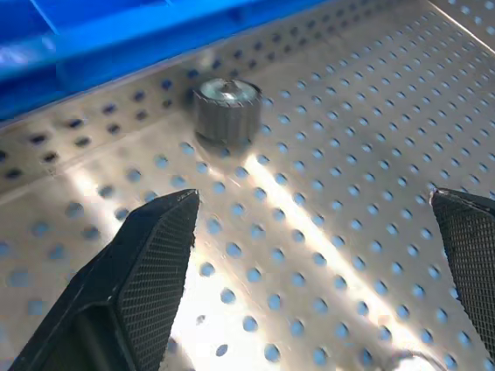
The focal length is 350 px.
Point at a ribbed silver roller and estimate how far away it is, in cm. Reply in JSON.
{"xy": [226, 103], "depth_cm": 18.5}
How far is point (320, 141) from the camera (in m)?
0.23
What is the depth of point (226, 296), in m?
0.17
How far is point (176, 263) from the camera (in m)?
0.08
